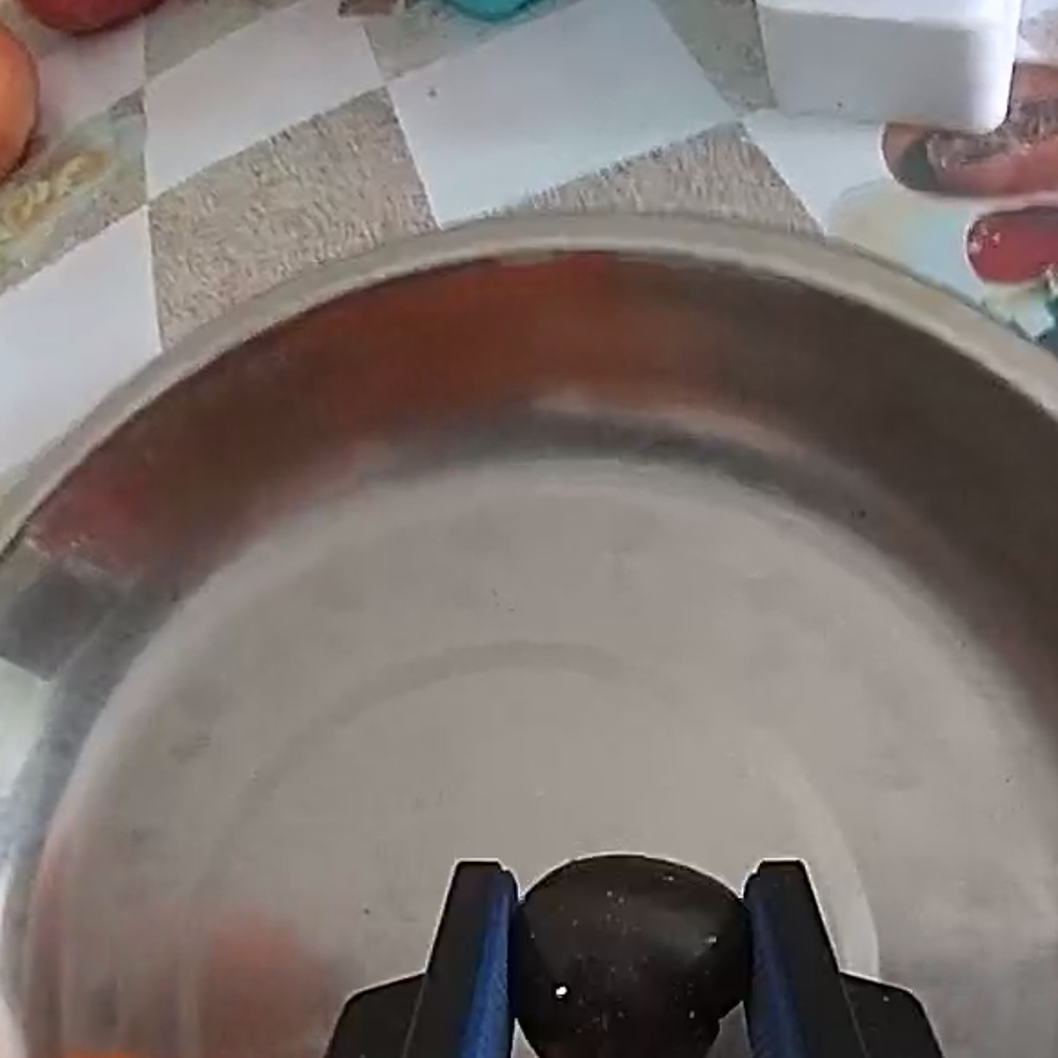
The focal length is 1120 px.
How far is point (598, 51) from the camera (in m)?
0.236
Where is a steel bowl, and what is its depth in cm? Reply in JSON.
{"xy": [526, 546], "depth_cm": 18.8}
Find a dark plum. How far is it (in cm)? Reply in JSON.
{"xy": [626, 948], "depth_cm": 11.1}
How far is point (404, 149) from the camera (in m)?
0.237
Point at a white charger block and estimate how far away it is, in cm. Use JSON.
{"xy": [878, 44], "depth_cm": 18.9}
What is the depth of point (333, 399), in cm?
18.8
